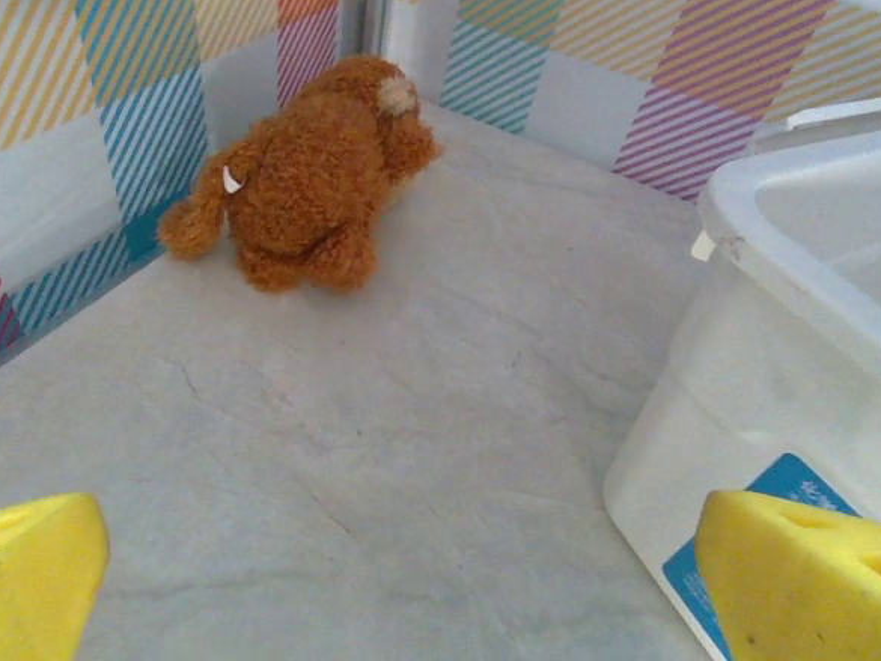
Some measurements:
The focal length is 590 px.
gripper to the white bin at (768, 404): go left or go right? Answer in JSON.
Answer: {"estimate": "right"}
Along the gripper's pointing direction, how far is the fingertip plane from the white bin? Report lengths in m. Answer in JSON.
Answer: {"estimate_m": 0.078}
